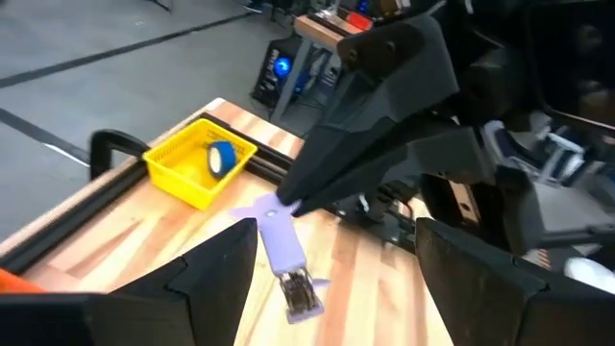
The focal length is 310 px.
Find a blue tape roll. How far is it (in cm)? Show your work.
Position in the image: (221, 158)
Opposite edges: (208, 160), (236, 160)
Size in the image = 236 − 208 = 28 px
Real size ≈ 4.7 cm
Depth = focal length × real size / size in the image = 310 × 4.7 / 28 = 52.0 cm
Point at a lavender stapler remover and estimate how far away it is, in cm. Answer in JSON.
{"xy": [282, 239], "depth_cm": 10.3}
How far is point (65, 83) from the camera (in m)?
1.811
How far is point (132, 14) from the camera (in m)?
2.819
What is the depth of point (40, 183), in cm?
130.0
